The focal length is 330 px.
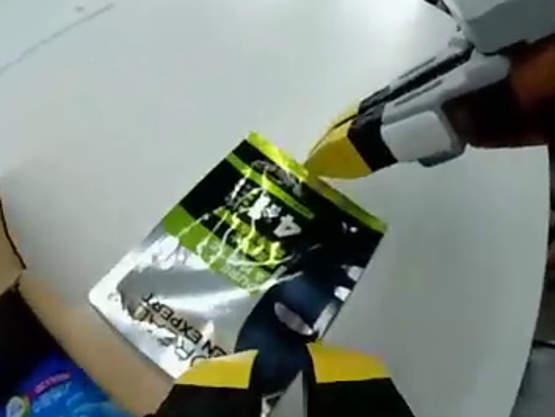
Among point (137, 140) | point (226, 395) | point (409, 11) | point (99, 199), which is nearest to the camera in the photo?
point (226, 395)

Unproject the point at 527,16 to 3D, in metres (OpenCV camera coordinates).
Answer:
(0.095, -0.072, 0.083)

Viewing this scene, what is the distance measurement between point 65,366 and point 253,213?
5.57 inches

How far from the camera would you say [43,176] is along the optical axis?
0.196m

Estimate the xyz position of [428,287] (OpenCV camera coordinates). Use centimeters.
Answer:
(10.2, 5.3, 20.3)

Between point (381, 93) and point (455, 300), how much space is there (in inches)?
5.75

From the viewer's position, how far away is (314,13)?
36.5cm

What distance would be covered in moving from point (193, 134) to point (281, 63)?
0.122m

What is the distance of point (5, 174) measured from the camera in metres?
0.190

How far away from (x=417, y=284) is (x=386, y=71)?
23.1 cm

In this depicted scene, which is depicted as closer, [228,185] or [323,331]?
[323,331]

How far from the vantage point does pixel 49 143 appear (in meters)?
0.211

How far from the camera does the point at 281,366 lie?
16.6 centimetres

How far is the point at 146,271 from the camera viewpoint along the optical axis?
0.179 m

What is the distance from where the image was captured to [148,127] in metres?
0.232

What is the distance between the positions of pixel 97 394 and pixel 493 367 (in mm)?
237

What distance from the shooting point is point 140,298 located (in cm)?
17.1

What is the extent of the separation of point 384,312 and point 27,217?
0.243 m

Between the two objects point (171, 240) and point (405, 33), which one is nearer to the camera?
point (171, 240)

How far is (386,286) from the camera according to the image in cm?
19.9

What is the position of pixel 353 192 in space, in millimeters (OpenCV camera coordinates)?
(54, -12, 232)

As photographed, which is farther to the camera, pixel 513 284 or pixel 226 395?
pixel 513 284

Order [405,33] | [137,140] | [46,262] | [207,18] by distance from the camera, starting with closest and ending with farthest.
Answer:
[46,262], [137,140], [207,18], [405,33]
